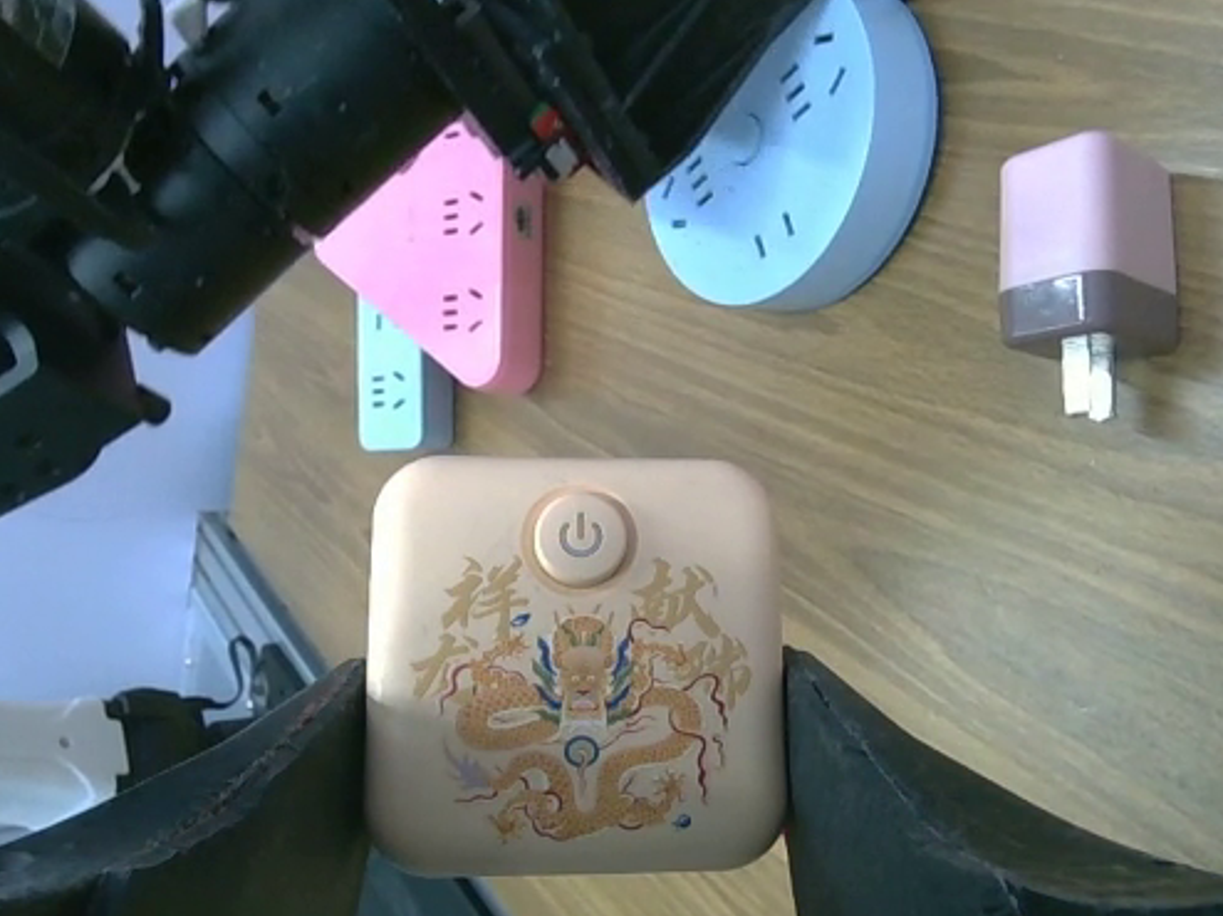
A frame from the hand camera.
deeper object, the pink adapter near 444,246 vs the round white socket hub - the pink adapter
the power button width (real) - 12 mm
the pink adapter near 444,246 → the round white socket hub near 800,189 length - 197 mm
